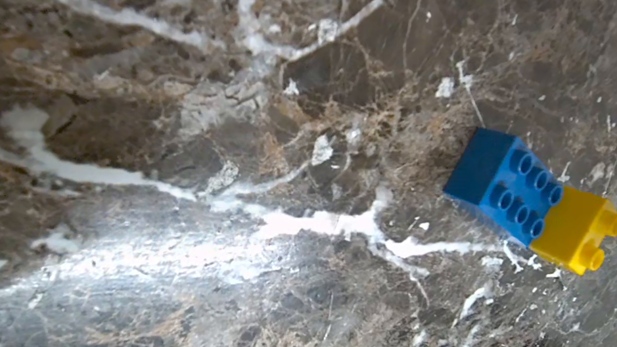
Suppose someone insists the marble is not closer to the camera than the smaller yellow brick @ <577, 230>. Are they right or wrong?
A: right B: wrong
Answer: B
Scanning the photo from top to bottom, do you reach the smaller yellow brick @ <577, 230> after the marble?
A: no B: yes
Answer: B
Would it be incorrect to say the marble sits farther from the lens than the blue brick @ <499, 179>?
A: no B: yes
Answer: B
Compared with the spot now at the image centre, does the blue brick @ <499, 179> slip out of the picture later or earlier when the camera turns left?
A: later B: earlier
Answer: B
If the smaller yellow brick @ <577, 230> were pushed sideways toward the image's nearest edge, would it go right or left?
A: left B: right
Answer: B
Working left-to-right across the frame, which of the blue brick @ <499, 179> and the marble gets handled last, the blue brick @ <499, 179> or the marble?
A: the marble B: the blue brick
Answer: B
